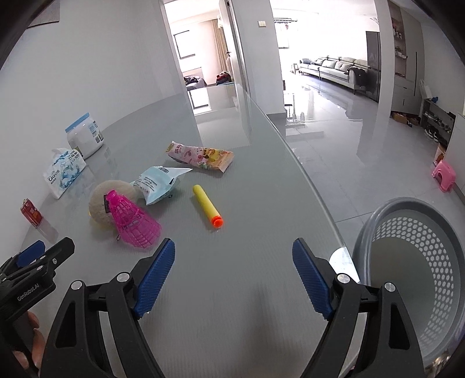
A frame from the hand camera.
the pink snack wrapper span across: 3.2 cm
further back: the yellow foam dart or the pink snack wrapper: the pink snack wrapper
